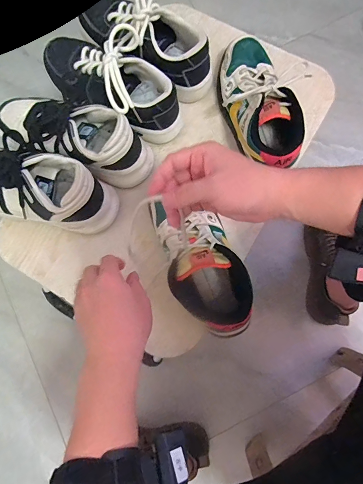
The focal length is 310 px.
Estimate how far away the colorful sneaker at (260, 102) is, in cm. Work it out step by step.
Edge pixels: (231, 42), (290, 167)
True span across the view ≈ 22.9 cm
Span in the image = sqrt((290 - 231)^2 + (167 - 42)^2) = 138 px
Distance from the camera = focal length * true span / span in the image = 310 * 22.9 / 138 = 51.4 cm
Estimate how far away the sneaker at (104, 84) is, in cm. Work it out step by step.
Edge pixels: (42, 56), (182, 123)
True span across the view ≈ 26.0 cm
Span in the image = sqrt((182 - 42)^2 + (123 - 56)^2) = 155 px
Distance from the camera = focal length * true span / span in the image = 310 * 26.0 / 155 = 52.0 cm
